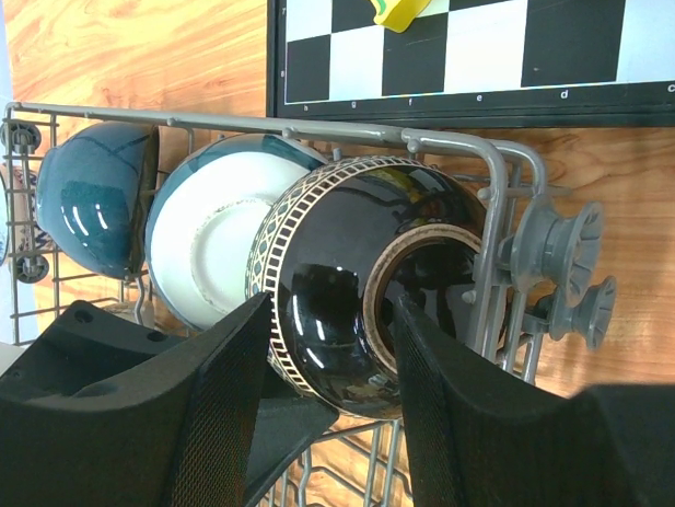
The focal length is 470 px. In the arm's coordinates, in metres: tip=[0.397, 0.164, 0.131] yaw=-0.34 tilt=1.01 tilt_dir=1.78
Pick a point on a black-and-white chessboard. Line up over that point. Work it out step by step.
Black-and-white chessboard: at (520, 53)
Where the gripper would land: (344, 300)
Error right in the image ≈ 0.026 m
Error up in the image ≈ 0.095 m
Image right, in the arm's axes = (cos(yaw), sin(yaw)) = (cos(-0.34), sin(-0.34)) = (0.943, -0.333)
Image up, in the arm's axes = (-sin(yaw), cos(yaw)) = (0.333, 0.943)
Move = error right * image right + error up * image up = 0.026 * (0.943, -0.333) + 0.095 * (0.333, 0.943) = (0.056, 0.081) m
Goal = tip + move = (0.397, 0.164) + (0.056, 0.081) = (0.453, 0.245) m
Distance to move = sqrt(0.056^2 + 0.081^2) = 0.098 m
Lined up before the move (within 0.02 m)? 0.098 >= 0.02, so no
